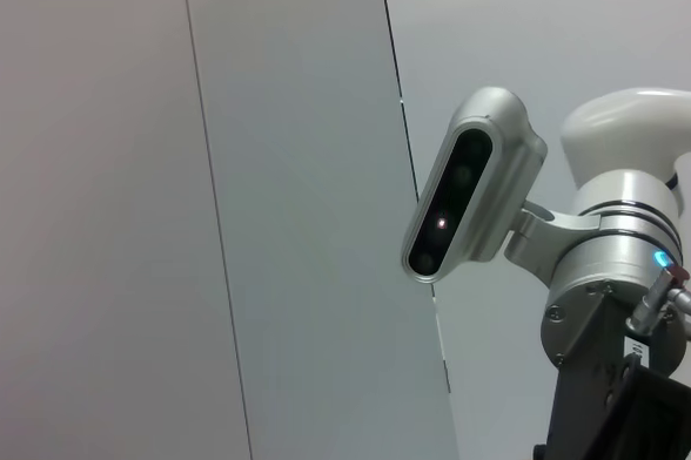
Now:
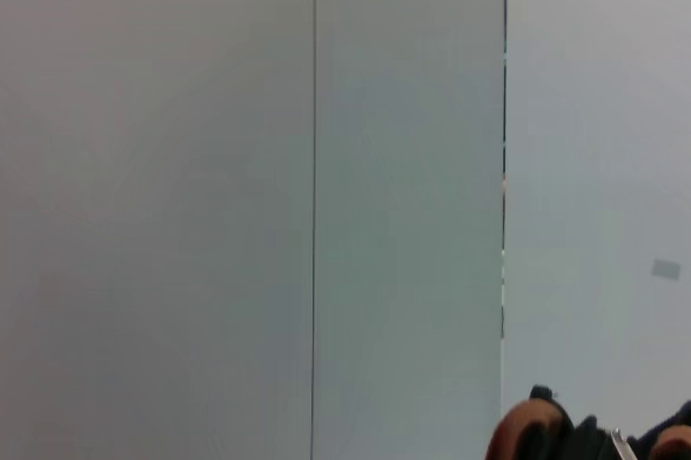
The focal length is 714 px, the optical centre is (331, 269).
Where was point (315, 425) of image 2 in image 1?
out of view
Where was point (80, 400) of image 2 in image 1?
out of view
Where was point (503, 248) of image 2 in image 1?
[434, 304]
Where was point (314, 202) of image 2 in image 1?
[228, 299]
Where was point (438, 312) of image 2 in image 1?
[380, 383]
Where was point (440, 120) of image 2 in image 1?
[346, 192]
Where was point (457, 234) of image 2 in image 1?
[385, 300]
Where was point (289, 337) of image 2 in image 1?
[223, 445]
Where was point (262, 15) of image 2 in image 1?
[143, 125]
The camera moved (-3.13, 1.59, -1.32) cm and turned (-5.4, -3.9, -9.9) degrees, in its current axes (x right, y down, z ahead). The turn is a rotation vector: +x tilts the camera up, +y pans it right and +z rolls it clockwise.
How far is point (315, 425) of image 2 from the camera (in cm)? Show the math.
In image 1: out of view, so can't triangulate
Estimated depth ≈ 65.5 cm
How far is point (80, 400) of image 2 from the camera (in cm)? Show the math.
In image 1: out of view, so can't triangulate
Estimated depth ≈ 46.5 cm
